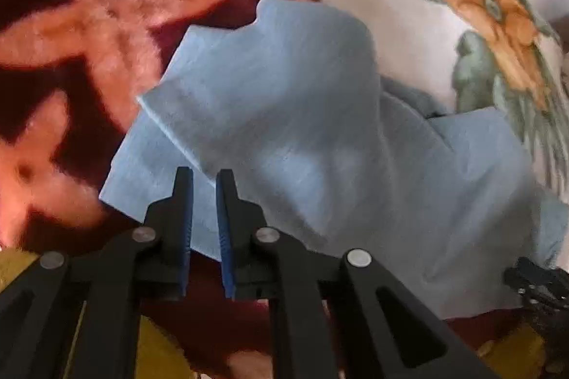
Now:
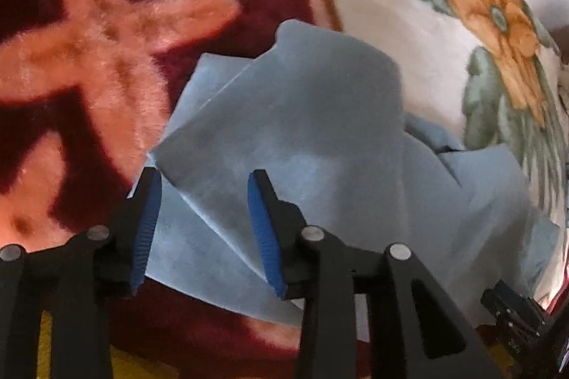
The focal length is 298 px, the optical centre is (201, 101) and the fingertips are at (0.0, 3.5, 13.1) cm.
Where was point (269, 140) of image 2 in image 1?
[250, 95]
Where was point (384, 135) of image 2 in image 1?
[360, 87]
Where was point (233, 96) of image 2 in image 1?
[216, 59]
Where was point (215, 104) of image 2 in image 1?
[200, 62]
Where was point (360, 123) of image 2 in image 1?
[334, 77]
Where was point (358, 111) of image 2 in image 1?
[332, 66]
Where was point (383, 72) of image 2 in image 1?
[356, 35]
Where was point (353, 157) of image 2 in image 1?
[331, 107]
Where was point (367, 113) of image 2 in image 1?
[342, 68]
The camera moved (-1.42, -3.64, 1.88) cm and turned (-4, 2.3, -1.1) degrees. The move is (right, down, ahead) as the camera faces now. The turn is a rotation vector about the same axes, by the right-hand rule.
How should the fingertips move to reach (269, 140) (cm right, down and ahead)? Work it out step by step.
Match in image 1: (250, 95)
Lens distortion: small
Without the rotation = (250, 95) rotated by (4, -2.3, 1.1) degrees = (238, 75)
Parallax in y = 75 - 140 = -65 px
Pixels from centre = 75 - 101 = -26 px
Depth = (focal length * move down - pixels from centre * move ahead) / parallax = (298 * (-3.64) - (-26) * 1.88) / (-65) = (-1084.72 - (-48.88)) / (-65) = -1035.84 / (-65) = 15.9 cm
Right of the camera = (x - centre x) * depth / focal length = (269 - 201) * 15.9 / 298 = 3.6 cm
Down from the camera = (y - centre y) * depth / focal length = (140 - 101) * 15.9 / 298 = 2.1 cm
From the fingertips = (right, down, depth) - fingertips = (3.6, 2.1, 15.9) - (0.0, 3.5, 13.1) = (3.6, -1.4, 2.8) cm
Between the fingers? no
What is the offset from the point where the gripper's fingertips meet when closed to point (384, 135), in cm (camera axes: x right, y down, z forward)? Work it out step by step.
Match in image 1: (360, 87)
Lens distortion: too large to triangulate
Depth ~ 14.5 cm
Right of the camera ~ 10.4 cm
Down from the camera ~ 2.0 cm
From the fingertips = (right, down, depth) - fingertips = (10.4, 2.0, 14.5) - (0.0, 3.5, 13.1) = (10.4, -1.5, 1.4) cm
Between the fingers? no
